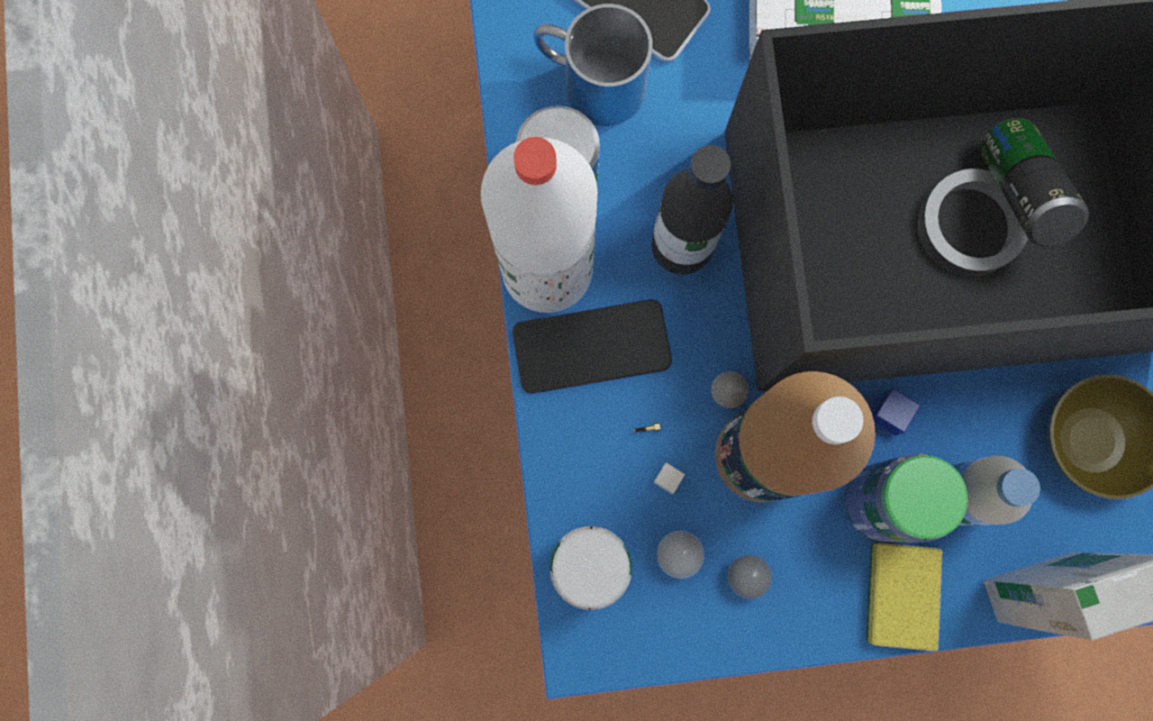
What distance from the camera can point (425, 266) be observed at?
201.5cm

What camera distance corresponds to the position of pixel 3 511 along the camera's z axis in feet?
6.374

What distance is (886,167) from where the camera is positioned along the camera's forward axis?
3.510ft

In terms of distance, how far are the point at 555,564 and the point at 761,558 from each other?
20.8cm

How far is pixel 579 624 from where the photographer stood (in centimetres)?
100.2

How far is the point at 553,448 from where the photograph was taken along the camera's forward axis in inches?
40.50

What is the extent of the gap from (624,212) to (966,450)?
1.299ft

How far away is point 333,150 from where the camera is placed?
1.574 metres

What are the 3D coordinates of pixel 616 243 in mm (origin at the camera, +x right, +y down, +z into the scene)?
(39, -113, 1061)

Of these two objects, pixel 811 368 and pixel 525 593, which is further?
pixel 525 593

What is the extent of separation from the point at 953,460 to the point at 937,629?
15.8cm

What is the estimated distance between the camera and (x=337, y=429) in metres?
1.373

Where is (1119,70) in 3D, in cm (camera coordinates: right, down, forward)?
(49.9, -26.6, 100.4)

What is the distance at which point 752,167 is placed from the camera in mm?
952

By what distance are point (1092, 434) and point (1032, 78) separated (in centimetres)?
33.6

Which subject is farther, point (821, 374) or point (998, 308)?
point (998, 308)

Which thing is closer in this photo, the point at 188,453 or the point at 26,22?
the point at 26,22
